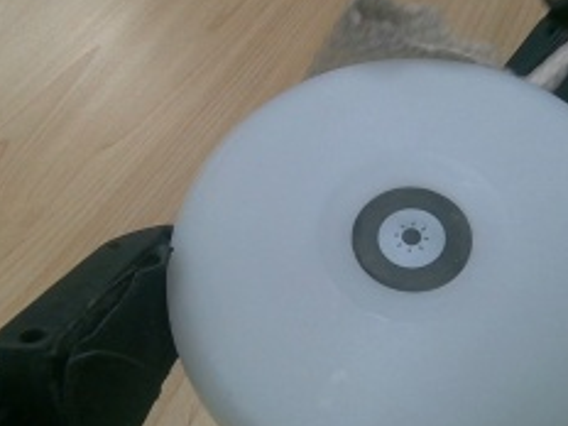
Operator: If I'm looking through this camera, how far away is the spot at (564, 35)? Answer in inches. Number only.
Robot: 5.2
Operator: If I'm looking through this camera, how far away is the spot at (206, 11)? Answer in inches. Number only.
Robot: 12.3
Operator: If I'm looking through this camera, how far away is the spot at (155, 253)? Answer in inches. Number only.
Robot: 3.4
Operator: If I'm looking through this camera, how far away is the spot at (309, 135)? Answer in inches. Number only.
Robot: 3.4
Operator: If I'm looking through this camera, how far away is the spot at (446, 351)? Answer in inches. Number only.
Robot: 2.7
Operator: If I'm looking through this camera, how far away is the spot at (86, 121)? Answer in inches. Number only.
Robot: 11.1
Operator: Could you work out the distance between the spot at (86, 121) and the spot at (451, 99)? Answer in inches. Number only.
Robot: 9.3
